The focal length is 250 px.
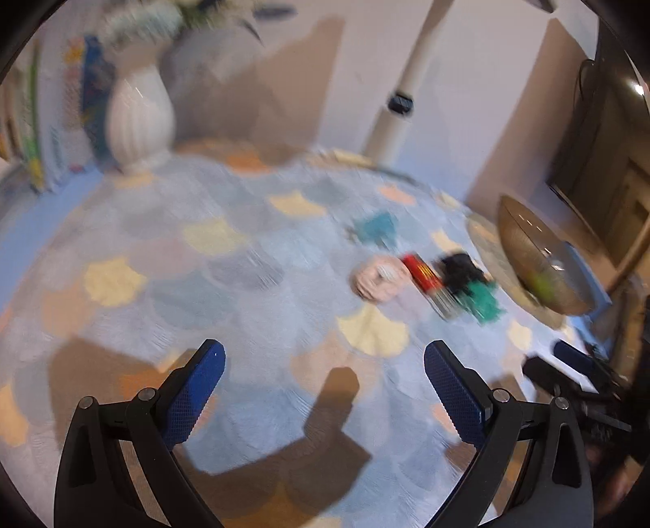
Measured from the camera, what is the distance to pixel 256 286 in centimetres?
16.8

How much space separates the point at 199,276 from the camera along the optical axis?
157 mm

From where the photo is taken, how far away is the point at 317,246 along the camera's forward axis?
215 millimetres

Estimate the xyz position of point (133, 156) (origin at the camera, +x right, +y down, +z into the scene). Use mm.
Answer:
(-222, -136, 208)

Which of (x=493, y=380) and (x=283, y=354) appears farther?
(x=493, y=380)

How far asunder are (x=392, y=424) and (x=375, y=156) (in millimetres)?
311

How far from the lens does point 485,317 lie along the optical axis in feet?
0.692

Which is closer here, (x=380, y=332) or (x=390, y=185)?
(x=380, y=332)

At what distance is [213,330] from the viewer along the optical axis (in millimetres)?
136

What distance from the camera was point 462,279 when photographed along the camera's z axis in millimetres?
210

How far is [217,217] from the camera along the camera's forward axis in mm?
204

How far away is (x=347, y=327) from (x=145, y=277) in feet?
0.478

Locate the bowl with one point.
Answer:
(524, 231)

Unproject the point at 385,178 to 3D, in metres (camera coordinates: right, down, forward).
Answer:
(0.087, -0.129, 0.320)

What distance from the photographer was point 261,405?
11.6 centimetres

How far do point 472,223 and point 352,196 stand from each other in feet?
0.789

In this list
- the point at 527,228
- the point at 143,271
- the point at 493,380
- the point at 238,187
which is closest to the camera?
the point at 143,271

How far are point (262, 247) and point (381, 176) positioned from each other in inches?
8.24
